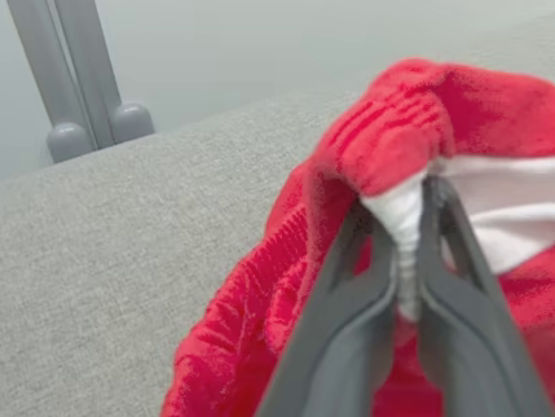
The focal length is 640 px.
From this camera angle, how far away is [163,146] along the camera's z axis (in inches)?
15.91

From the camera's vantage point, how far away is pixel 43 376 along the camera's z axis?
26.0cm

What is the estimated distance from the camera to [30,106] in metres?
0.68

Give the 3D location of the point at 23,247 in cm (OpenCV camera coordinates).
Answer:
(-12.0, 1.8, 33.0)

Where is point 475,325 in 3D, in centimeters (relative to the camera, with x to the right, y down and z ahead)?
(2.4, 1.4, 7.4)

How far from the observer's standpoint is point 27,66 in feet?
2.17

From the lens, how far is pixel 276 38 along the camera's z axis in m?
0.77

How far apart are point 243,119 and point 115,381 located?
216mm

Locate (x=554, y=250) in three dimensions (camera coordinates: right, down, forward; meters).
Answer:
(0.061, 0.010, 0.133)

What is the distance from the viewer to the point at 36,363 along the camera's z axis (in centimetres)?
26.6

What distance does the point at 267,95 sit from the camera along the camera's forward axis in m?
0.80

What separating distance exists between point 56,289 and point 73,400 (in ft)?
0.21

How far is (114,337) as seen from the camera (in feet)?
0.89

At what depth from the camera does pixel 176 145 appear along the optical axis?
15.80 inches
